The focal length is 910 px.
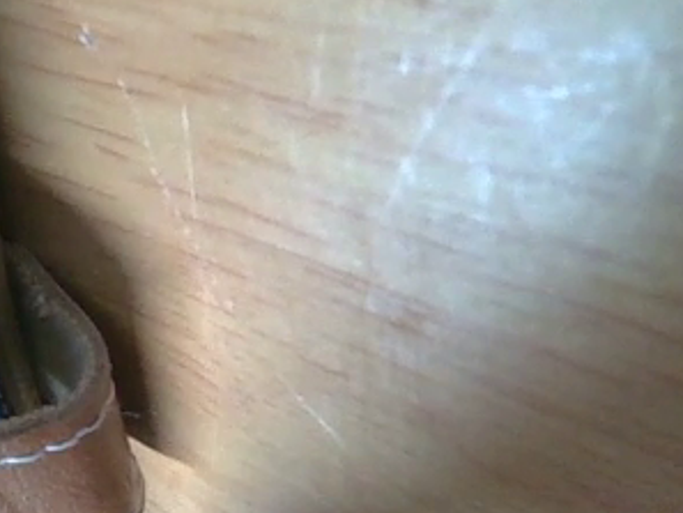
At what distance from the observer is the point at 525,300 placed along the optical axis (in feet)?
0.141

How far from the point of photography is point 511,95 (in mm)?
37

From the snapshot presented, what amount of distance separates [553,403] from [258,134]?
0.020 meters

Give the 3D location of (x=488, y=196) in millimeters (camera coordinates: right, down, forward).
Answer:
(6, -3, 41)

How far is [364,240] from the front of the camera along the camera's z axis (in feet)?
0.155

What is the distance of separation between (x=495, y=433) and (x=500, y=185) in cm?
1.6

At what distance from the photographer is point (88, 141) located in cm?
5.7

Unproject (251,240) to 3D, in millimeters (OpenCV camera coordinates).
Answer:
(-5, -1, 53)

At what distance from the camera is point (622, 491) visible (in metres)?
0.046

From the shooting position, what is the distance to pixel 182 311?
0.063 meters

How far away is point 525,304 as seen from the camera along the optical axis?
0.043 metres

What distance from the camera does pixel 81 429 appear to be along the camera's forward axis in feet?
0.207

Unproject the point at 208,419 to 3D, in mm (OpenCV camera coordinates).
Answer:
(-11, 13, 70)

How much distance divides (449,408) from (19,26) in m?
0.034

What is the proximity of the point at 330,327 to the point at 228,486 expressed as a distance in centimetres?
2.8

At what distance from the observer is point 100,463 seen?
0.217ft
